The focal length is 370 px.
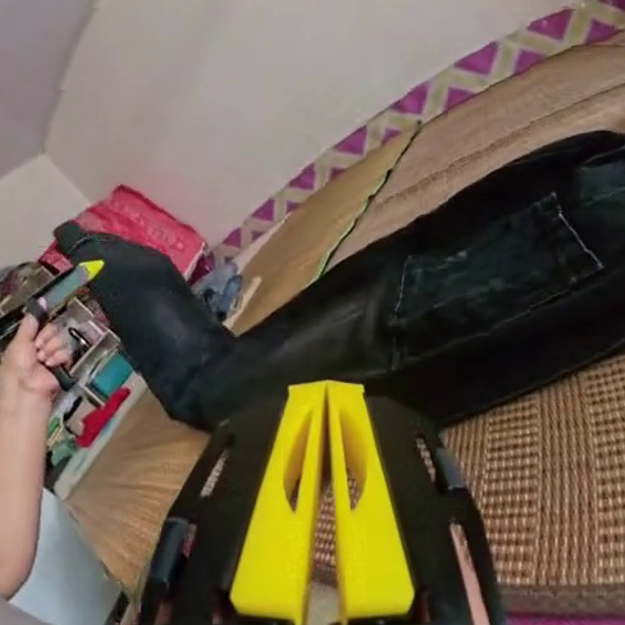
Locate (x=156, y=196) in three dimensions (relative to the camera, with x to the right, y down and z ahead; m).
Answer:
(-1.399, -1.093, 3.180)

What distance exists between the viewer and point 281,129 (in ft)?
7.83

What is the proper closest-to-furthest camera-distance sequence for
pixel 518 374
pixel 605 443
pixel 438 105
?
pixel 605 443
pixel 518 374
pixel 438 105

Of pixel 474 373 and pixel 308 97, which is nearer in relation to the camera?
pixel 474 373

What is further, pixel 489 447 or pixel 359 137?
pixel 359 137

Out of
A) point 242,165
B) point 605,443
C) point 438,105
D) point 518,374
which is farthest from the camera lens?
point 242,165

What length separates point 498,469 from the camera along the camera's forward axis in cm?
24.8

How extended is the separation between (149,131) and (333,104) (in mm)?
1575

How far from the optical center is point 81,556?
5.997 ft

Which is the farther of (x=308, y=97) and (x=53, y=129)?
(x=53, y=129)

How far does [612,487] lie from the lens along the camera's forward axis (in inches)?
6.79

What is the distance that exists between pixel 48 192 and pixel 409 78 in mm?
3510

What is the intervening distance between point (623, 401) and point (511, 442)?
9.8cm

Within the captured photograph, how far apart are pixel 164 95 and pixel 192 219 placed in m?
1.10

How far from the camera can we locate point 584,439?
215 millimetres

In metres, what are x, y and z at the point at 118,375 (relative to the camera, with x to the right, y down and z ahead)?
(-1.701, 0.483, 2.943)

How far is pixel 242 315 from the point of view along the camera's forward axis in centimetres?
113.5

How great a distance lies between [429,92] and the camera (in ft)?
6.11

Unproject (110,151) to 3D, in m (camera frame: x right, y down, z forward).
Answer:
(-1.832, -1.550, 3.031)

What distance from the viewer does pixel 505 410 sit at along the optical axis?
0.29 metres

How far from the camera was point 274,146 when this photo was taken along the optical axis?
2482 millimetres

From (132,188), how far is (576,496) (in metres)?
3.80

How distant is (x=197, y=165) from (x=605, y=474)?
3140 mm
